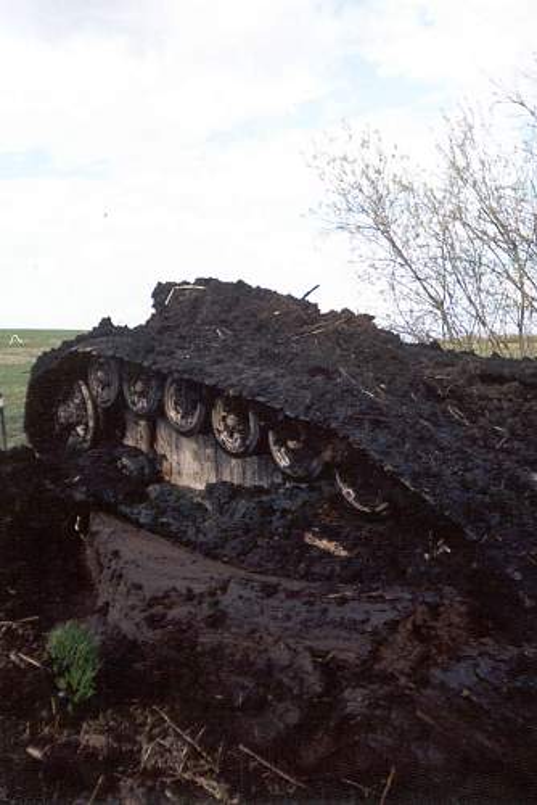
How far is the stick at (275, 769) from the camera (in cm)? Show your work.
Edge pixels: (237, 746), (305, 788)
Physical span ≈ 31.2 cm
Span in the image = √((305 - 237)² + (788 - 746)²) = 80 px
Focal length ≈ 930 px
Depth = focal length × physical span / span in the image = 930 × 31.2 / 80 = 362.7 cm
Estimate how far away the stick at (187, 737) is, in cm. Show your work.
Edge pixels: (153, 706), (216, 766)
Physical span ≈ 35.8 cm
Span in the image = √((216 - 153)² + (766 - 706)²) = 87 px
Depth = focal length × physical span / span in the image = 930 × 35.8 / 87 = 382.7 cm
